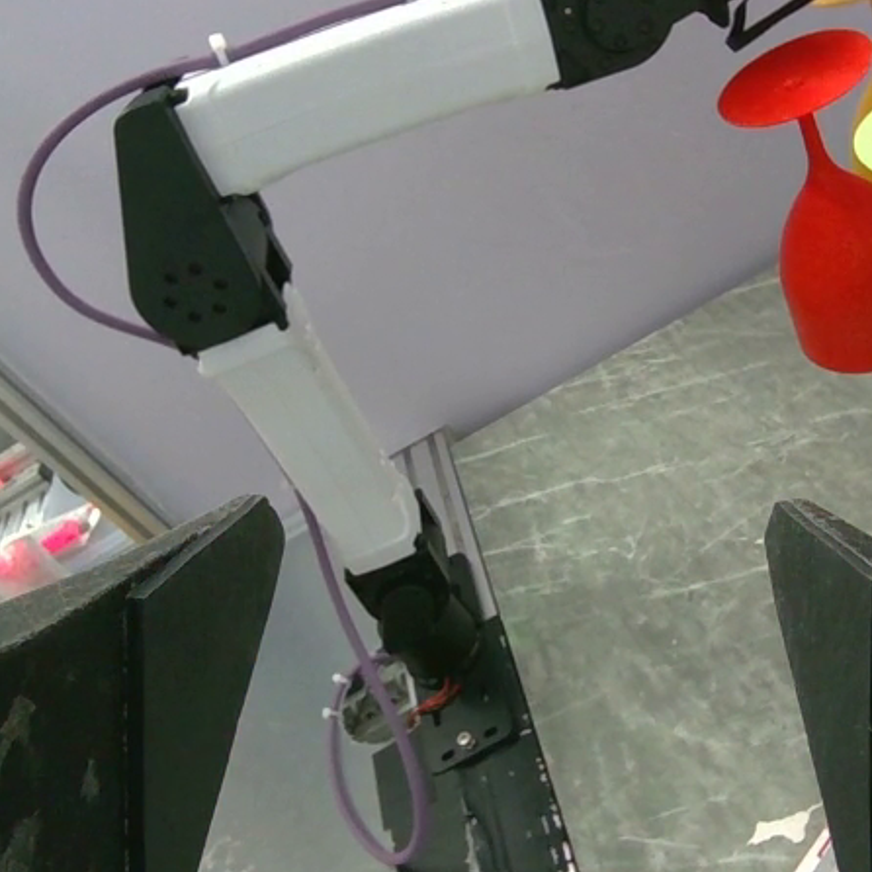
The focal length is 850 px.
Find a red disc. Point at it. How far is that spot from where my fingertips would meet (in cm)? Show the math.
Where the fingertips would meet: at (522, 517), depth ≈ 14.9 cm
Red disc: at (800, 77), depth ≈ 39.8 cm
Forward = object depth − fingertip depth = 39.8 − 14.9 = 24.9 cm
Right of the fingertips ≈ 12.1 cm
Down from the fingertips ≈ -17.6 cm
Distance = √(forward² + right² + down²) = √(24.9² + 12.1² + (-17.6)²) = 32.8 cm
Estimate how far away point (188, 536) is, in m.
0.118
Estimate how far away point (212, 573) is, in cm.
11.9
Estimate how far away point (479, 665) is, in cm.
66.0
